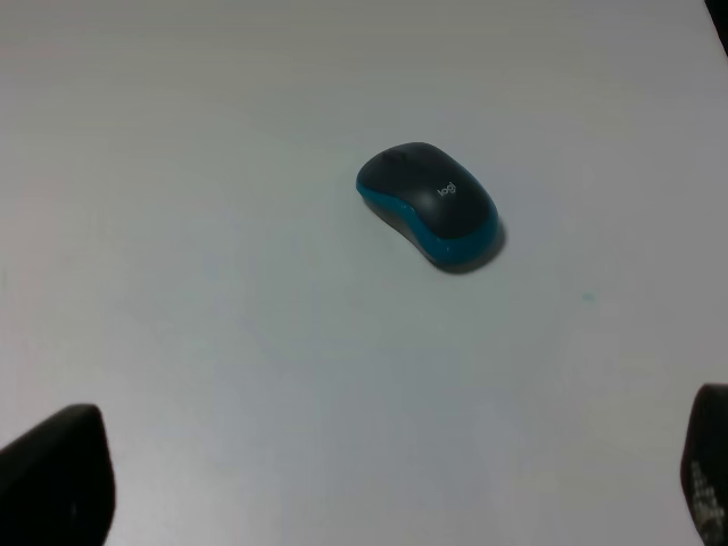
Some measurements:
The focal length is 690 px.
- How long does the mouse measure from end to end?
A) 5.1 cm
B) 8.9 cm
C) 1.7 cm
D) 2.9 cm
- B) 8.9 cm
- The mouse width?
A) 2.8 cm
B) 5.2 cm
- B) 5.2 cm
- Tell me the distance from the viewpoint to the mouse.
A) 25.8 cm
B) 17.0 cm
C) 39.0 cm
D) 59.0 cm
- C) 39.0 cm
